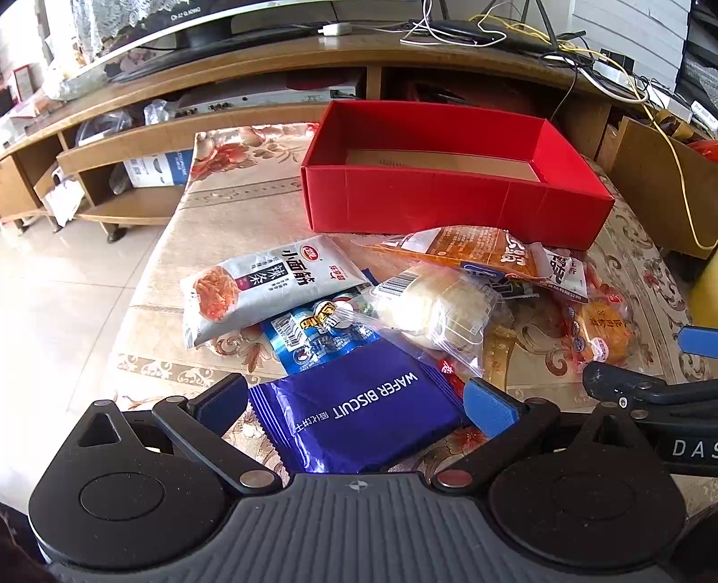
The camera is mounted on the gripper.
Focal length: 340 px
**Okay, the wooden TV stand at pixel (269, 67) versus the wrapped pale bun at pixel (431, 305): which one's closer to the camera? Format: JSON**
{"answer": "wrapped pale bun"}

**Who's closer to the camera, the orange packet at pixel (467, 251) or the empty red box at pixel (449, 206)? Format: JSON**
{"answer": "orange packet"}

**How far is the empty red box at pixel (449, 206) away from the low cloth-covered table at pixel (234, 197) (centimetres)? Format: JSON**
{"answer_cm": 22.9}

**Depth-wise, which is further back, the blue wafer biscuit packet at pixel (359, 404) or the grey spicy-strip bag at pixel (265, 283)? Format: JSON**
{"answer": "grey spicy-strip bag"}

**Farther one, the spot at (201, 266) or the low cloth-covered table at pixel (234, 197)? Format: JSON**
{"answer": "low cloth-covered table at pixel (234, 197)"}

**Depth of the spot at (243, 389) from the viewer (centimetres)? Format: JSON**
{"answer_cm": 12.7}

